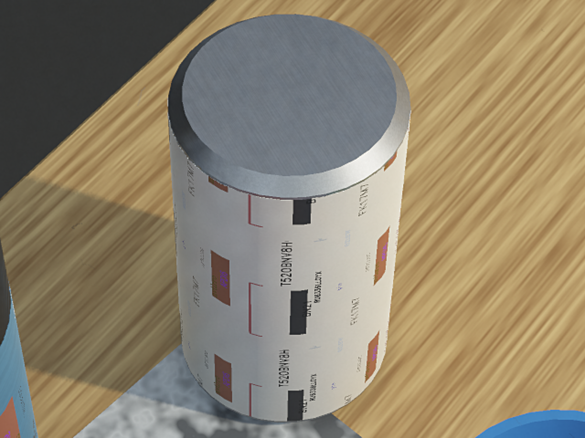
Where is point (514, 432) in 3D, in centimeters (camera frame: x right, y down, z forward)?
(5.9, 5.7, 48.1)

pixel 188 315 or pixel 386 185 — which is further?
pixel 188 315

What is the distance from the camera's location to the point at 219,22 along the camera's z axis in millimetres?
671

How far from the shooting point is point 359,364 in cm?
55.3

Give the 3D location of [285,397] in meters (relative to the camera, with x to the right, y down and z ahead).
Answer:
(-0.002, 0.054, 0.551)

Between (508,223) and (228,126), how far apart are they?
0.542ft

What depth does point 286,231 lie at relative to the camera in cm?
48.4

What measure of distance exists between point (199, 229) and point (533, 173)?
0.559ft

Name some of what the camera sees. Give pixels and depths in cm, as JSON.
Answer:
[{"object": "can", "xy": [286, 212], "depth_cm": 47.7}]

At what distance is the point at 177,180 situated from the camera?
0.499 m

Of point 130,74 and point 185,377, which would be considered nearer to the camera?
point 185,377

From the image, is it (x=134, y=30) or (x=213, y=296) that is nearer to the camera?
(x=213, y=296)

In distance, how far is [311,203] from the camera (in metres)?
0.475

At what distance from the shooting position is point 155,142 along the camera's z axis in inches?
25.04

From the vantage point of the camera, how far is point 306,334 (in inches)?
20.65

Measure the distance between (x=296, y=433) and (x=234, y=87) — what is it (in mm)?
129

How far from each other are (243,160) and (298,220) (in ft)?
0.072

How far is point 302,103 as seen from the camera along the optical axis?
487 mm
